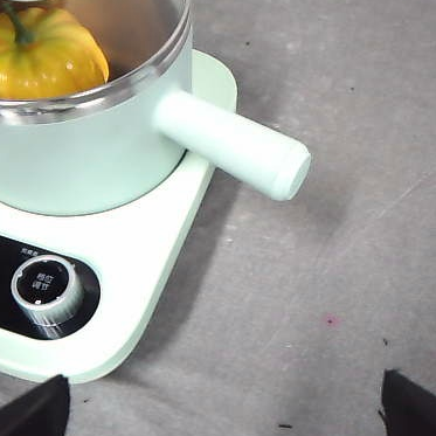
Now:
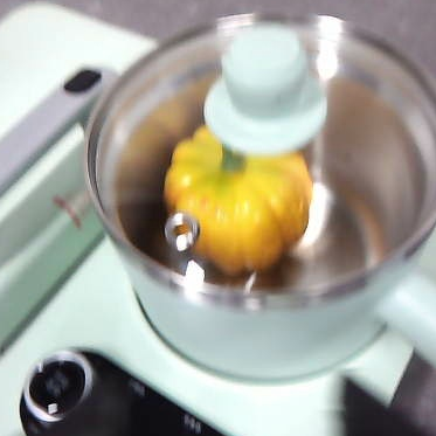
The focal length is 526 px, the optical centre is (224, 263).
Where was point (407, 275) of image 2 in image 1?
[169, 87]
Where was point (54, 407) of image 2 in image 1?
out of view
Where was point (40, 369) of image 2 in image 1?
out of view
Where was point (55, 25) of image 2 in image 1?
out of view
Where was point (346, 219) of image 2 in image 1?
hidden
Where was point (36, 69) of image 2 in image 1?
out of view
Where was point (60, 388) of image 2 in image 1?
out of view
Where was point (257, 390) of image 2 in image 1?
[83, 220]
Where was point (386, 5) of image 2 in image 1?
out of view
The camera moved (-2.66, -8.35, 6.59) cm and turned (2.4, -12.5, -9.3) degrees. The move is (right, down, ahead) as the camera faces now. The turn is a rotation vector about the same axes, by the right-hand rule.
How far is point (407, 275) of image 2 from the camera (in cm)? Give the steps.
Match in image 1: (169, 87)
Lens distortion: small
Without the rotation = (169, 87) rotated by (-2.4, 12.5, 9.3) degrees = (311, 113)
Shift in y = 113 - 275 = -162 px
Pixels from centre = 113 - 263 = -150 px
Depth = (focal length * move down - pixels from centre * move ahead) / shift = (526 * (-8.35) - (-150) * 6.59) / (-162) = (-4392.1 - (-988.5)) / (-162) = -3403.6 / (-162) = 21.0 cm
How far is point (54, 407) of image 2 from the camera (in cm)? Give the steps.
Match in image 1: out of view, so can't triangulate
Depth by eye ≈ 24.4 cm
